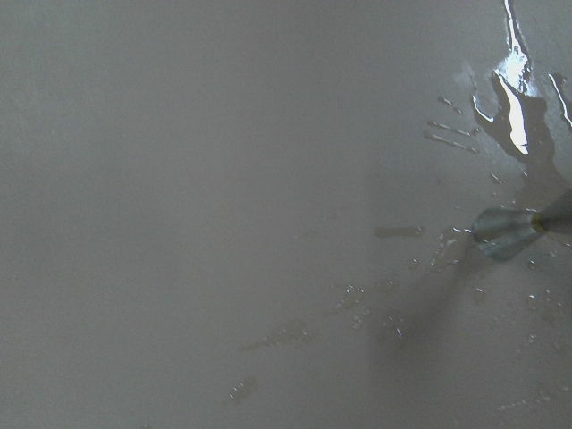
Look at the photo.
(1) Depth of point (x=420, y=35) from the viewer?
Solution: 0.346 meters
(2) Measure how far the steel jigger near (x=509, y=232) and point (x=363, y=134) are from each other.
Solution: 0.127 meters
(3) Say which is more distant from the camera: the steel jigger near (x=509, y=232) or point (x=409, y=86).
Solution: point (x=409, y=86)
(4) Estimate how far from the lens point (x=381, y=29) is.
Solution: 0.346 meters
